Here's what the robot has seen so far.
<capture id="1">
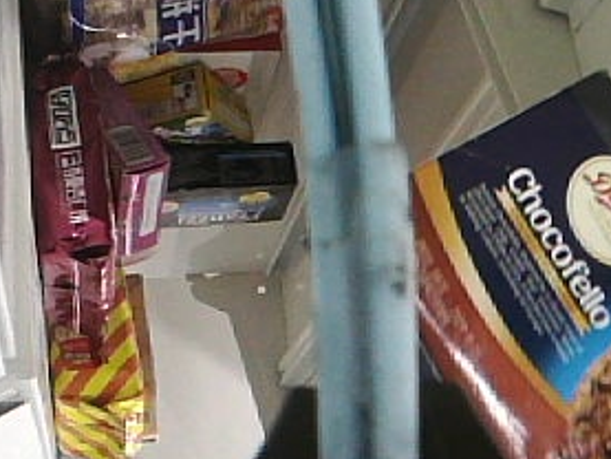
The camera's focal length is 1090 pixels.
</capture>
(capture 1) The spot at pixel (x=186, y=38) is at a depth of 26.4 in.
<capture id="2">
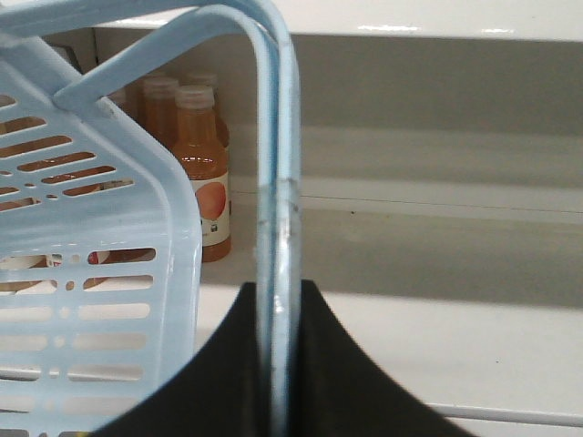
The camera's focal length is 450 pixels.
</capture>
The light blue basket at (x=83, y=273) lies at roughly 11.7 in from the camera.
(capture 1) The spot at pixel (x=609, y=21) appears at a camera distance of 20.4 in.
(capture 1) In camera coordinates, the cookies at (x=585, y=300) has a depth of 13.9 in.
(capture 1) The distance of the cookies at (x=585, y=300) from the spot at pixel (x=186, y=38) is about 15.2 in.
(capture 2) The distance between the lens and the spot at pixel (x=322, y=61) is 22.0 in.
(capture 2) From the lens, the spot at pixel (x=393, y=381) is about 3.1 in away.
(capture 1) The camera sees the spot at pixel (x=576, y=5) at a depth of 21.5 in.
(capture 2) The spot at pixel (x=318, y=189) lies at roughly 25.2 in from the camera.
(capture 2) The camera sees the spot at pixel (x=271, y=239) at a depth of 4.0 in.
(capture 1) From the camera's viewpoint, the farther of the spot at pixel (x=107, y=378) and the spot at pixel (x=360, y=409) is the spot at pixel (x=107, y=378).
